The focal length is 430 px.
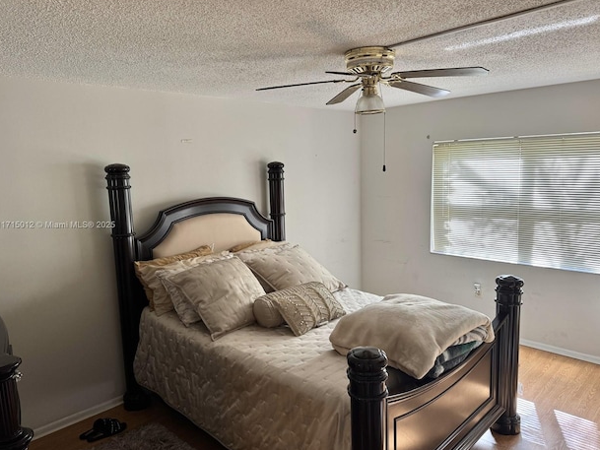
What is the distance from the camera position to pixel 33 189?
8.48 feet

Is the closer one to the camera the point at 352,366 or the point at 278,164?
the point at 352,366

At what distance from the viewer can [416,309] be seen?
214 cm

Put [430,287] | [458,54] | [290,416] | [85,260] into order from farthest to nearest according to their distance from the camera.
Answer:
1. [430,287]
2. [85,260]
3. [458,54]
4. [290,416]

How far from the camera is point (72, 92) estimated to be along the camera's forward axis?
270 cm

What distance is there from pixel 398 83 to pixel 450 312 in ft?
4.07

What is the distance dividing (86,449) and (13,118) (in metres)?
1.98

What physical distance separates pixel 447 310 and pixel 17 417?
1839 mm

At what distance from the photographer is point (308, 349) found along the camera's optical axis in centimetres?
229

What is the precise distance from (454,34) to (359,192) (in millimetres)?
2917

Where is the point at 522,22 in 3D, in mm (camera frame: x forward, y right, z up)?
(1808, 943, 859)

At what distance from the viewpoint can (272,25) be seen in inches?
68.8

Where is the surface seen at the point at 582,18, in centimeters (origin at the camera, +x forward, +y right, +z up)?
(179, 119, 87)

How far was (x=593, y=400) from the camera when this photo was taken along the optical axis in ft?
9.58

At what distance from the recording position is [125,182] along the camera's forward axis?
9.16ft

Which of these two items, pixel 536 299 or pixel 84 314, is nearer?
pixel 84 314

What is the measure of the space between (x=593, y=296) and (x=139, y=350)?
3492 millimetres

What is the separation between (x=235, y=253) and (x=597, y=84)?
3.03 meters

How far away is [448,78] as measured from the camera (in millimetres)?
2991

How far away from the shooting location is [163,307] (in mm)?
2861

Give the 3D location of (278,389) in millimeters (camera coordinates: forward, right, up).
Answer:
(2028, -102, -778)

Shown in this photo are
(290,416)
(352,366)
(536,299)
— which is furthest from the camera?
(536,299)

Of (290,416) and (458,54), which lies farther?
(458,54)
